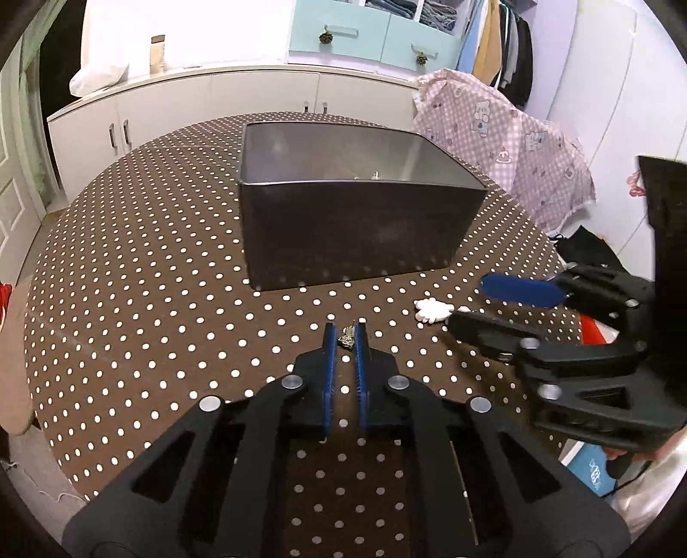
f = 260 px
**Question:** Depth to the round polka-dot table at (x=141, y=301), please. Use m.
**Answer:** 0.119 m from the camera.

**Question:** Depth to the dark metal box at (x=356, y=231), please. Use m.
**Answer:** 0.133 m from the camera.

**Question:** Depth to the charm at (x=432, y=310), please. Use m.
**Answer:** 0.146 m from the camera.

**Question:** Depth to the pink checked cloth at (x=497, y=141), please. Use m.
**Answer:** 0.660 m from the camera.

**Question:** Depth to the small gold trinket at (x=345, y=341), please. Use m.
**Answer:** 0.131 m from the camera.

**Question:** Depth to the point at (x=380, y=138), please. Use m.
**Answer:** 0.192 m from the camera.

